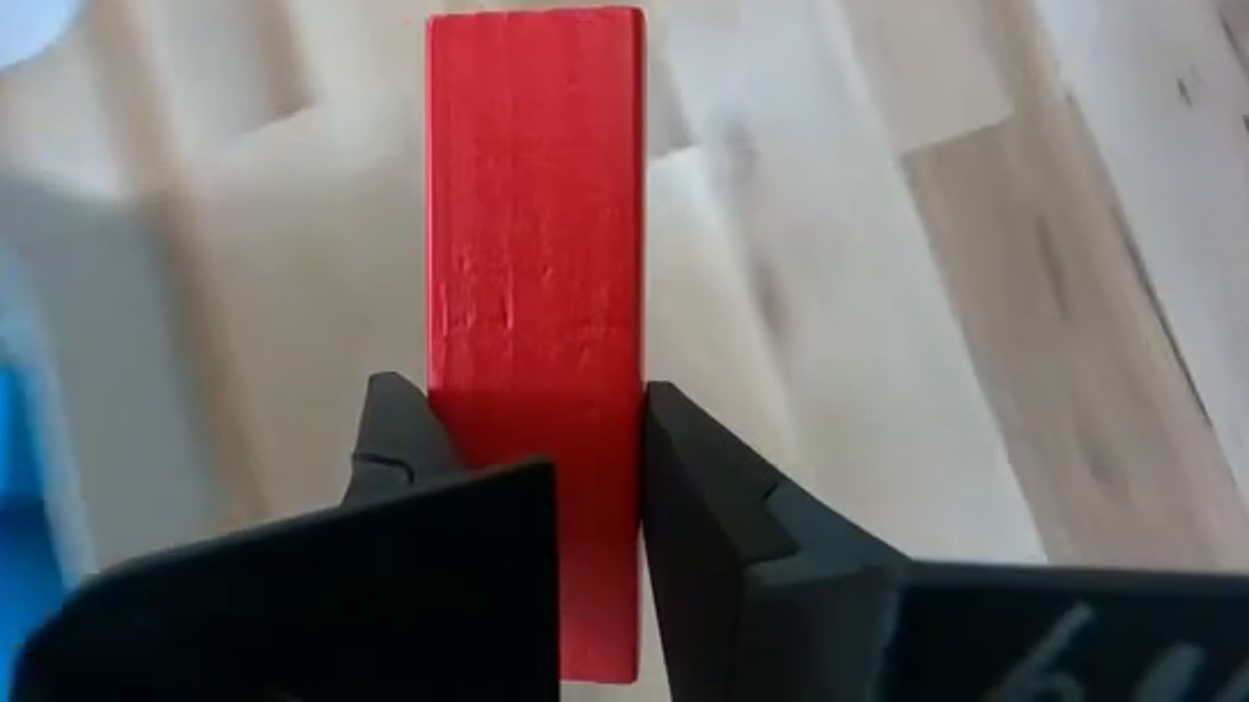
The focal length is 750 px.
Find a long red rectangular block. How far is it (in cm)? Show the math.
Location: (536, 83)
Opposite edges: (428, 345), (639, 345)
Size in the image = 639 − 428 = 211 px
Real size ≈ 2.6 cm
Distance = focal length × real size / size in the image = 750 × 2.6 / 211 = 9.2 cm
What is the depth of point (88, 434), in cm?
15.2
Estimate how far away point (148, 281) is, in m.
0.195
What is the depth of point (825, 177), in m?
0.180
